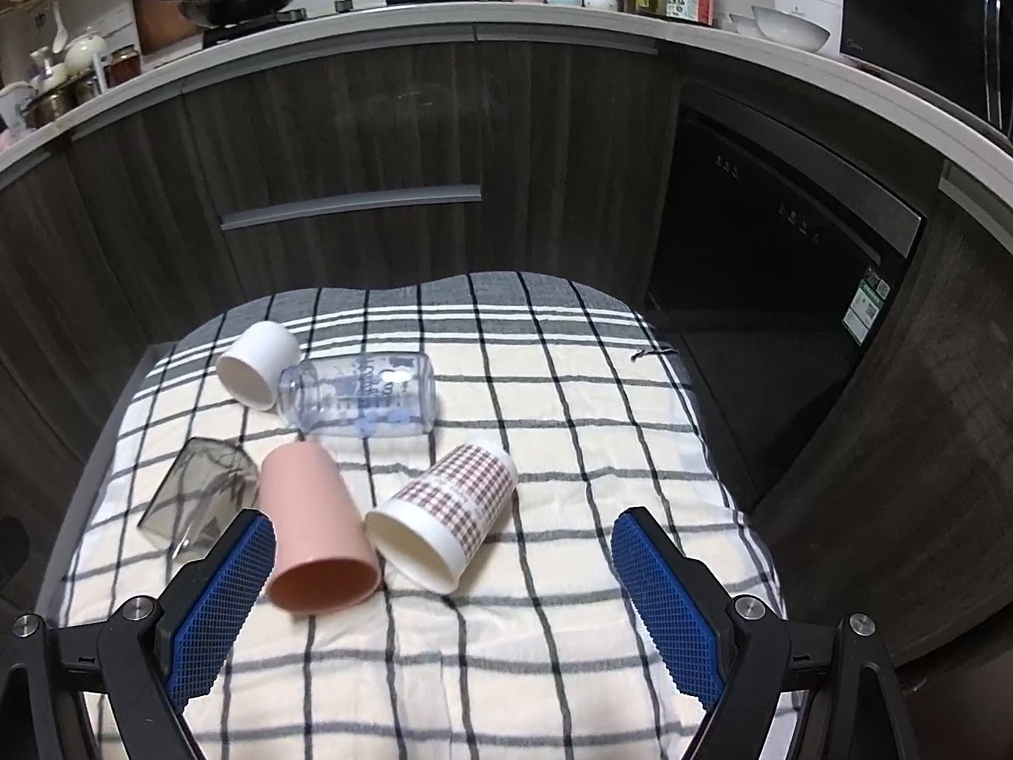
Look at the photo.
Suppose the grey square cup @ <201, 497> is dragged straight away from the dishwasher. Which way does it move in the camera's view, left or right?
left
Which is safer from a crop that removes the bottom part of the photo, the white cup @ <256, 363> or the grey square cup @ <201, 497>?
the white cup
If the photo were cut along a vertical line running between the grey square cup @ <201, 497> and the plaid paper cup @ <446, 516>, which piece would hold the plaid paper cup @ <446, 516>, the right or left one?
right
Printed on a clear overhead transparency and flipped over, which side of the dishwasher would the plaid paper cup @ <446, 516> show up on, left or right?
right
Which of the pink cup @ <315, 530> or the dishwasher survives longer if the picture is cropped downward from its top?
the pink cup
